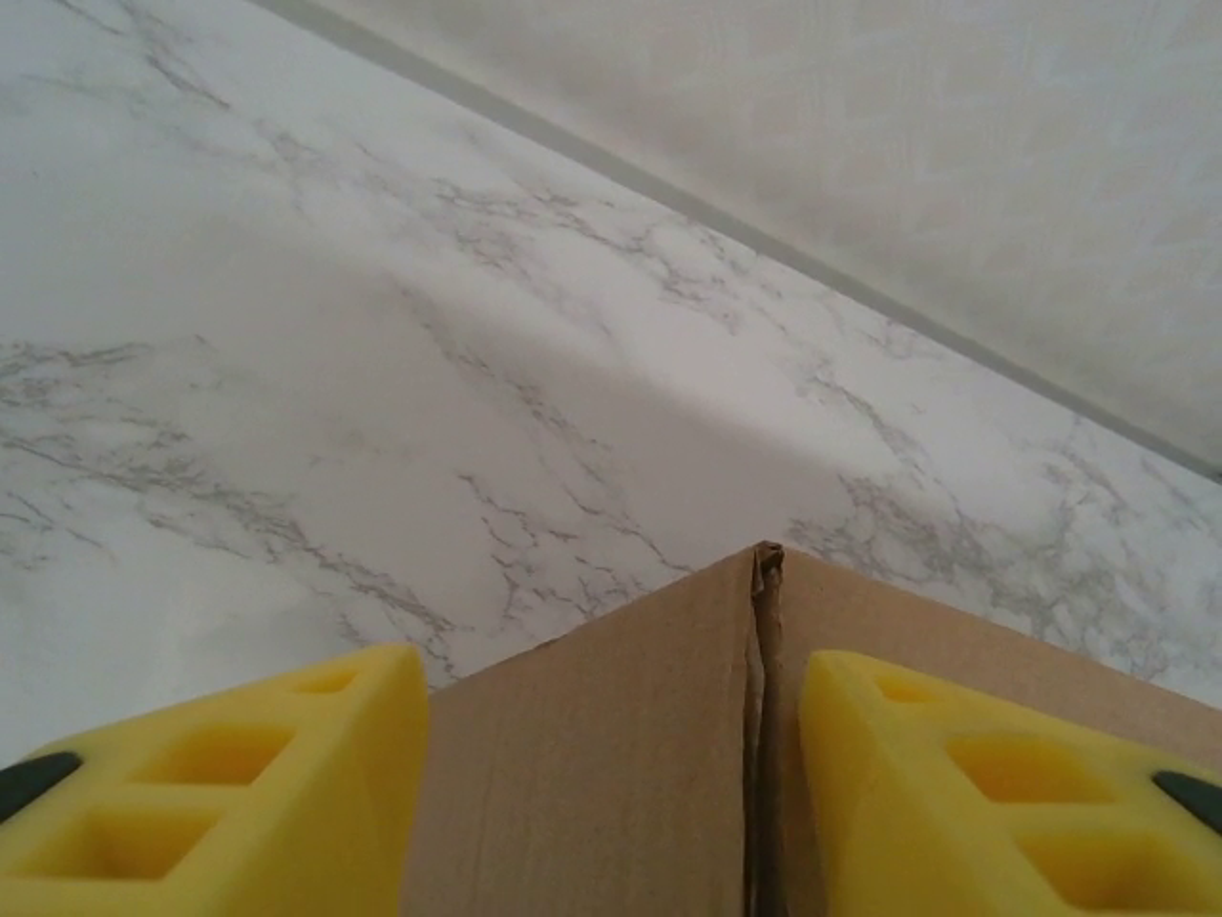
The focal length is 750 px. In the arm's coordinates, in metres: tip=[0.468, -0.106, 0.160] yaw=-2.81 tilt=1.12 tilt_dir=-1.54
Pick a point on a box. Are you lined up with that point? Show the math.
Box: pixel (573, 765)
Where the gripper would land if it went straight down: (338, 786)
Gap right in the image ≈ 0.010 m
Gap up in the image ≈ -0.005 m, ignoring height (the point only appears above the landing spot because of the viewpoint)
Image right, in the arm's axes = (cos(yaw), sin(yaw)) = (cos(-2.81), sin(-2.81)) = (-0.946, -0.326)
Image up, in the arm's axes = (-sin(yaw), cos(yaw)) = (0.326, -0.946)
Move = gap right × image right + gap up × image up = 0.010 × (-0.946, -0.326) + (-0.005) × (0.326, -0.946) = (-0.011, 0.001) m
New position = tip + move = (0.468, -0.106) + (-0.011, 0.001) = (0.457, -0.105) m
Distance to move = √((-0.011)² + 0.001²) = 0.011 m
Lined up (within 0.02 m)? 0.011 < 0.02, so yes
